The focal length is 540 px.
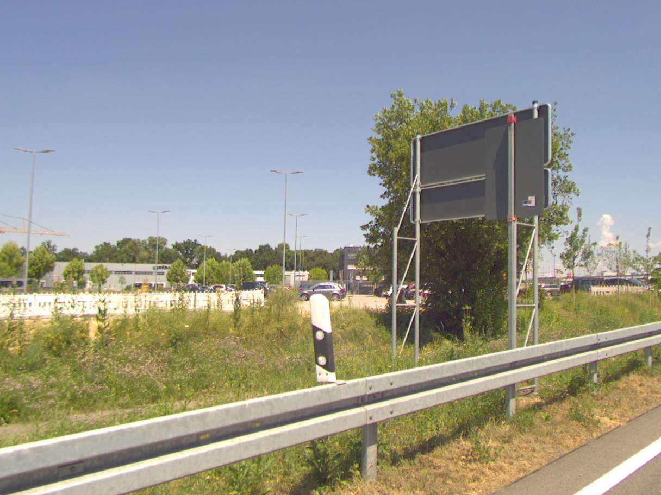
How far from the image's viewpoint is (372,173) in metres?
17.6

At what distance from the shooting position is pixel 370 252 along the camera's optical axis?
18451mm

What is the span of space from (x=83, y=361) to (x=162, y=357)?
5.29 feet

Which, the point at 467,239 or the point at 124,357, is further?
the point at 467,239

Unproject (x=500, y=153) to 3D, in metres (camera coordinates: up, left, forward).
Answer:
(0.91, -1.69, 5.47)

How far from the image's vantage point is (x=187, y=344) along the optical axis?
41.0ft

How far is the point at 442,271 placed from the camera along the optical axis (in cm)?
1775

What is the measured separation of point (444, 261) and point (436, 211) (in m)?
11.6

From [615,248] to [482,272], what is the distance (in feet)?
48.1

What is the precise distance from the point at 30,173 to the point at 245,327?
93.5 feet

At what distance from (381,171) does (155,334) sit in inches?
355

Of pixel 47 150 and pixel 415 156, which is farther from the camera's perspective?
pixel 47 150

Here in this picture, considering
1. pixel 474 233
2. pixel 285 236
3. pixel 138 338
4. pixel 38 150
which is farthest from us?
pixel 285 236

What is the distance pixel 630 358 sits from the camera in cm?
808

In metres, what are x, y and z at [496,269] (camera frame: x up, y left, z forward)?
(-0.73, -5.73, 18.83)

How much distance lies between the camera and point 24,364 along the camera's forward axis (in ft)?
33.2

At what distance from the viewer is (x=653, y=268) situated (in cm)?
3459

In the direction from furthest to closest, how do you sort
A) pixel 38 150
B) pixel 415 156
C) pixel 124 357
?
1. pixel 38 150
2. pixel 124 357
3. pixel 415 156

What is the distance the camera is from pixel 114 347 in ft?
37.7

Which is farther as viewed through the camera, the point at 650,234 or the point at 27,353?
the point at 650,234

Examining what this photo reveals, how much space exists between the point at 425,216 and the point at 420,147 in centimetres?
103

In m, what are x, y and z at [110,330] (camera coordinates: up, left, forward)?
(-1.80, 4.95, 11.93)

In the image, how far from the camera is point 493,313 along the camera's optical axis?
17.8 metres
